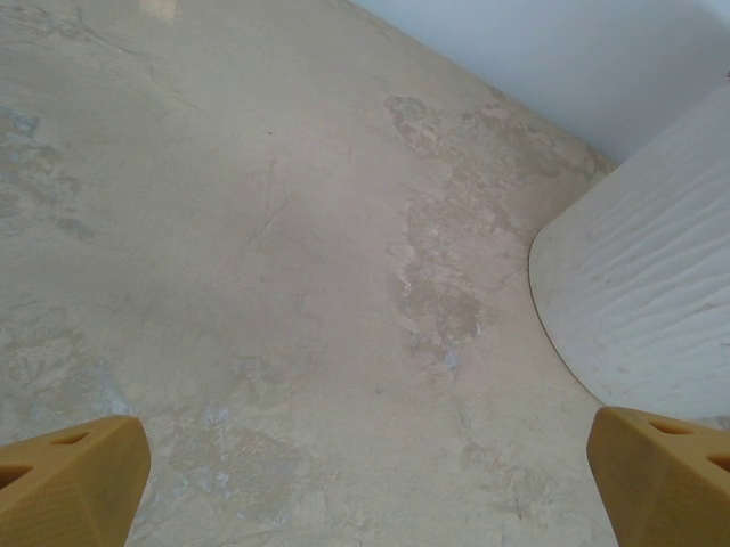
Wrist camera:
In this image, the depth of the surface at (720, 294) is roughly 28 cm.
The straight-line distance between the surface at (359, 449) and the surface at (413, 464) is 4 cm.
The depth of the surface at (359, 449) is 27 cm.
The range from the camera to the surface at (364, 21) is 50 cm.
The distance separating the surface at (343, 332) and the surface at (720, 294) is roughly 24 cm.
The surface at (413, 464) is at a depth of 28 cm.
